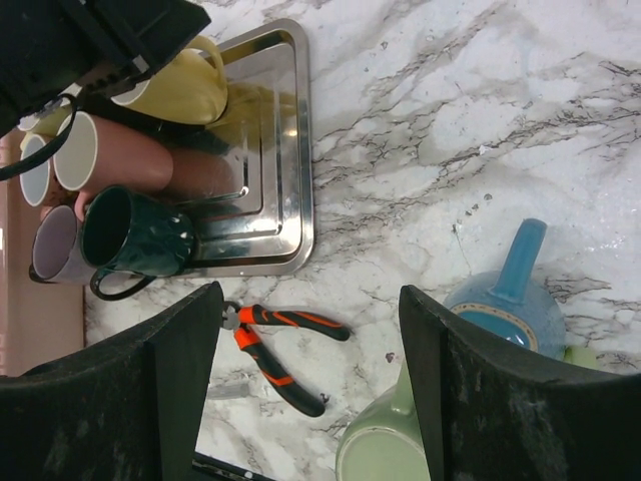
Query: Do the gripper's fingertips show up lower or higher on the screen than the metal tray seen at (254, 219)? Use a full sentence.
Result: In the picture, the gripper's fingertips appear lower than the metal tray seen at (254, 219).
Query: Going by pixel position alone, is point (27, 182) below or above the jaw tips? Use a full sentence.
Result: Point (27, 182) appears above the jaw tips in the camera image.
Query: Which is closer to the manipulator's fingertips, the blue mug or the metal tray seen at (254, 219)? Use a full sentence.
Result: Between the blue mug and the metal tray, the end effector is closest to the blue mug.
